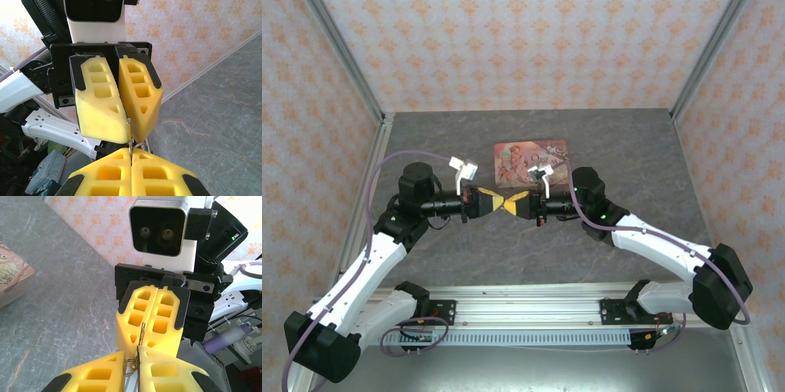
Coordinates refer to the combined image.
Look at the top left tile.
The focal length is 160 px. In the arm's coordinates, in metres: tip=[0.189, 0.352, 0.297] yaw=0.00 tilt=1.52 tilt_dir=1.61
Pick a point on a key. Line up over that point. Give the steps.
Key: pixel (130, 134)
Where the gripper would land: (133, 156)
Offset right in the picture ~ 0.007 m
Offset up in the picture ~ 0.004 m
Picture right, in the arm's axes = (cos(yaw), sin(yaw)) = (cos(0.00), sin(0.00)) = (1.000, 0.000)
Picture up, in the arm's axes = (-sin(yaw), cos(yaw)) = (0.000, 1.000)
Move = offset right * picture right + offset up * picture up = 0.007 * (1.000, 0.000) + 0.004 * (0.000, 1.000) = (0.007, 0.004) m
New position = tip + move = (0.189, 0.352) + (0.007, 0.004) = (0.196, 0.356) m
Length of the move = sqrt(0.007**2 + 0.004**2) = 0.008 m
Lined up to begin with (within 0.02 m)? 0.008 < 0.02, so yes
